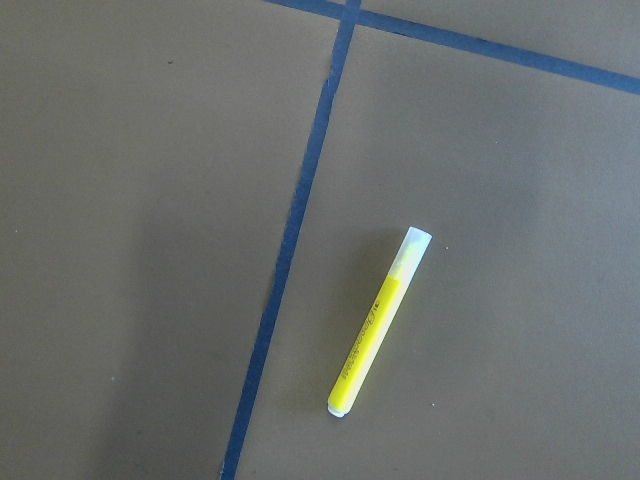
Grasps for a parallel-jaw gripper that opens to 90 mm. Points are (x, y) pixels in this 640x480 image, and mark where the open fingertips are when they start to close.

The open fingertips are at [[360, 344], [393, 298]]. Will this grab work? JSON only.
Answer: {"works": false, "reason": "too_narrow"}

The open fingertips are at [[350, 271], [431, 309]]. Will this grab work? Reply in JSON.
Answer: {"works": true}

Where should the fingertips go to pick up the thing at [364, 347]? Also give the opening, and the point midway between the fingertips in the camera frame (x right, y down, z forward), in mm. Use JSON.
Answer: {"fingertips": [[351, 309], [402, 333]], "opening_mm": 38, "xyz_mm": [37, 55, 309]}

